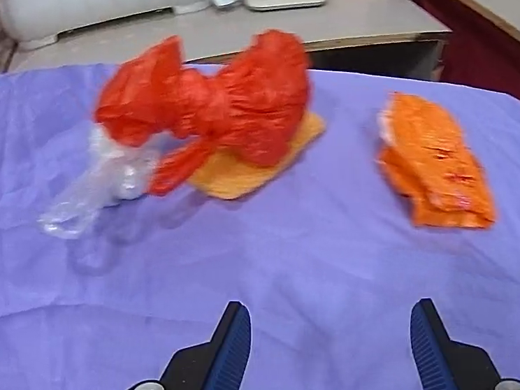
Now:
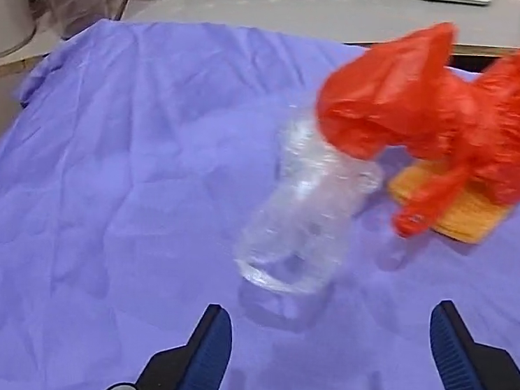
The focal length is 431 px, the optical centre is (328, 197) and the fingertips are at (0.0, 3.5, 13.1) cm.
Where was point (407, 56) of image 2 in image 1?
[140, 66]
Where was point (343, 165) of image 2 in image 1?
[121, 153]
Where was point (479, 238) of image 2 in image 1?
[240, 195]
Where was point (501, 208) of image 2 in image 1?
[265, 169]
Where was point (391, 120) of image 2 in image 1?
[141, 114]
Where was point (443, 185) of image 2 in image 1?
[183, 155]
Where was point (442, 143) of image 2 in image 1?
[185, 124]
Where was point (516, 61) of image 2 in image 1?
[250, 49]
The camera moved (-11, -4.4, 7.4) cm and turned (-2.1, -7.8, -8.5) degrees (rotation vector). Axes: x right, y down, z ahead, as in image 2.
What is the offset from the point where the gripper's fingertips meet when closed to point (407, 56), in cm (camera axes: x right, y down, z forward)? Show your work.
Match in image 1: (140, 66)
Lens distortion: too large to triangulate
Depth by eye ≈ 19.1 cm
Right of the camera ≈ 3.7 cm
Down from the camera ≈ -6.5 cm
Offset = (right, down, depth) - fingertips = (3.7, -6.5, 19.1) - (0.0, 3.5, 13.1) = (3.7, -10.0, 6.0) cm
Would closing now pinch that exact spot? no
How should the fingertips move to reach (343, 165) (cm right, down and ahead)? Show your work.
Match in image 1: (121, 153)
Lens distortion: too large to triangulate
Depth by eye ≈ 22.4 cm
Right of the camera = (x - centre x) × depth / focal length = (343 - 328) × 22.4 / 431 = 0.8 cm
Down from the camera = (y - centre y) × depth / focal length = (165 - 197) × 22.4 / 431 = -1.7 cm
Offset = (right, down, depth) - fingertips = (0.8, -1.7, 22.4) - (0.0, 3.5, 13.1) = (0.8, -5.2, 9.3) cm
Would closing now pinch that exact spot? no
